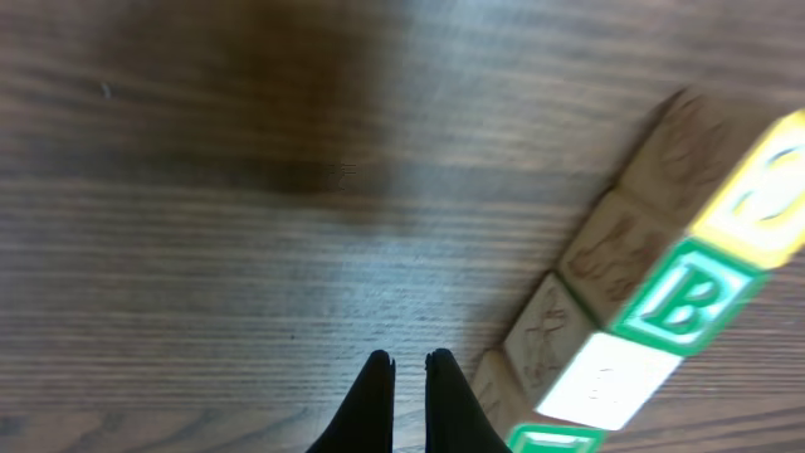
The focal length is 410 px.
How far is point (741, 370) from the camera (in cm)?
15.9
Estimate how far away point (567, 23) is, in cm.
9.7
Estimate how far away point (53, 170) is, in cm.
9.9
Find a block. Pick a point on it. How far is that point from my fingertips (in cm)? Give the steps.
Where the fingertips would meet: at (400, 372), depth ≈ 9.5 cm
Block: at (713, 174), depth ≈ 9.0 cm
Ahead = object depth - fingertip depth = 9.0 - 9.5 = -0.5 cm
Right of the fingertips ≈ 7.0 cm
Down from the fingertips ≈ -4.6 cm
Total distance = √(ahead² + right² + down²) = √((-0.5)² + 7.0² + (-4.6)²) = 8.4 cm
